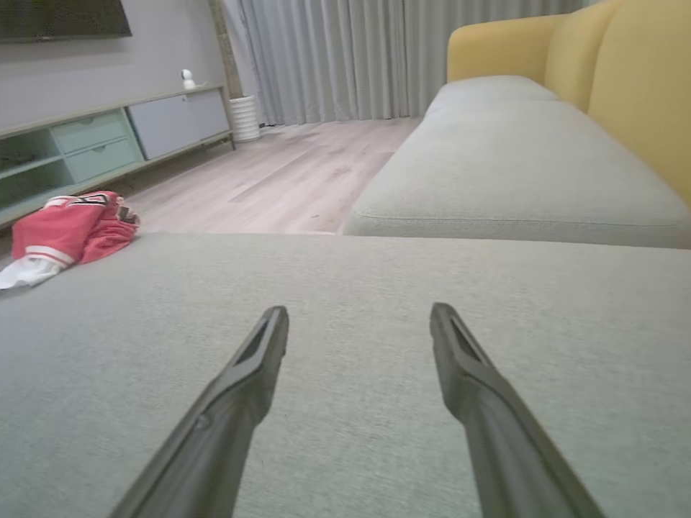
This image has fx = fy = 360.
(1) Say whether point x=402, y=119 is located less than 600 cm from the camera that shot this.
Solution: Yes
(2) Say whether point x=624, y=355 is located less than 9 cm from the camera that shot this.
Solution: No
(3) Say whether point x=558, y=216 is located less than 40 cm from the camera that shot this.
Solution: No
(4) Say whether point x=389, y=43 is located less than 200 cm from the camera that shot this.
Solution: No
